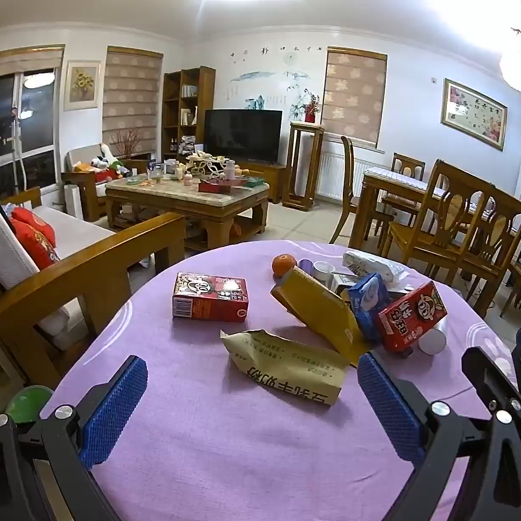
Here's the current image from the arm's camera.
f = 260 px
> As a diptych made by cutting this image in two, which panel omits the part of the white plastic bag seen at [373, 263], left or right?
Left
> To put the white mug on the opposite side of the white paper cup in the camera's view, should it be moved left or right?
Right
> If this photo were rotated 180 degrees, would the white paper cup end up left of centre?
Yes
